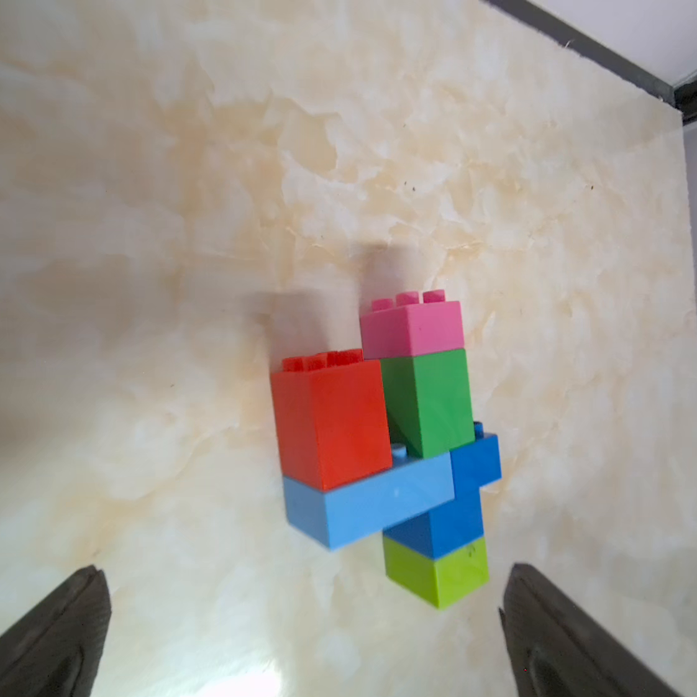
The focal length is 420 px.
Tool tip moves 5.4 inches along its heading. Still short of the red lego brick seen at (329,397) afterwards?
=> No
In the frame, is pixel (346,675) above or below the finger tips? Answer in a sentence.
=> In the frame, pixel (346,675) is below the finger tips.
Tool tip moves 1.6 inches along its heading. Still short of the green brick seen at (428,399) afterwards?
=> Yes
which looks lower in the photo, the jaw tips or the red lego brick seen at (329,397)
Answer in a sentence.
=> In the photo, the jaw tips appear lower than the red lego brick seen at (329,397).
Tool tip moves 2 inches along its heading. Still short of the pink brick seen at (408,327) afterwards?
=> Yes
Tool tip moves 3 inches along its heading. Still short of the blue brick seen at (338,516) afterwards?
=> No
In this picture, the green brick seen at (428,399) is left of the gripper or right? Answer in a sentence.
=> I'd say right.
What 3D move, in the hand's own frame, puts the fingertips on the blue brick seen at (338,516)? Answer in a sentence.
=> Using the gripper's own axes, the move from the fingertips to the blue brick seen at (338,516) is 0.6 inches right, 1.1 inches down and 1.9 inches forward.
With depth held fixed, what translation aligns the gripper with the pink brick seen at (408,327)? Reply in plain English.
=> Needs 1.8 inches right and 0.8 inches up to point at the pink brick seen at (408,327).
